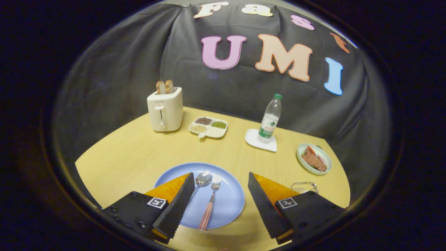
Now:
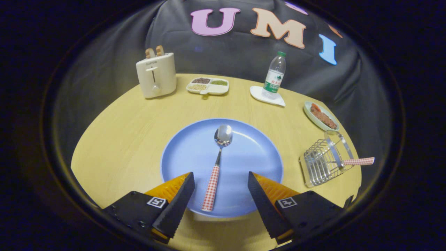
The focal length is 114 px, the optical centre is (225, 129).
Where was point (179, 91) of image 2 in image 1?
[183, 129]
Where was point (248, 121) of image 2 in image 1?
[234, 167]
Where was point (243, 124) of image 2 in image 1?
[225, 171]
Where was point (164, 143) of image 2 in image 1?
[161, 175]
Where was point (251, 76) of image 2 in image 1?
[252, 115]
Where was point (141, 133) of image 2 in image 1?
[145, 162]
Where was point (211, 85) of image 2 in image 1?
[210, 128]
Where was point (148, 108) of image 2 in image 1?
[154, 140]
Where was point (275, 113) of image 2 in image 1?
[263, 159]
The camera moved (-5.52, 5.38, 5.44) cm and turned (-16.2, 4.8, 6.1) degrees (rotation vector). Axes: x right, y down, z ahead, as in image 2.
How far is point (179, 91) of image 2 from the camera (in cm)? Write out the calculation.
Match in image 1: (183, 129)
Lens distortion: too large to triangulate
Depth: about 38.0 cm
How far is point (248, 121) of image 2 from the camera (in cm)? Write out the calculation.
Match in image 1: (234, 167)
Lens distortion: too large to triangulate
Depth: about 29.4 cm
